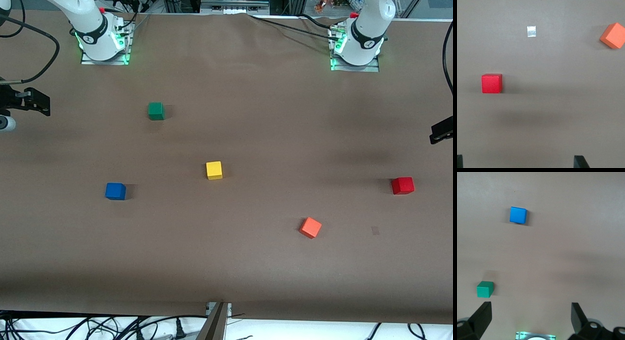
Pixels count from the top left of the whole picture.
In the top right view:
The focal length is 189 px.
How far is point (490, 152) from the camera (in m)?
0.611
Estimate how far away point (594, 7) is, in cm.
52.1
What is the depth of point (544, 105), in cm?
57.8
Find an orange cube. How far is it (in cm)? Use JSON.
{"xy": [615, 35], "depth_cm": 49.0}
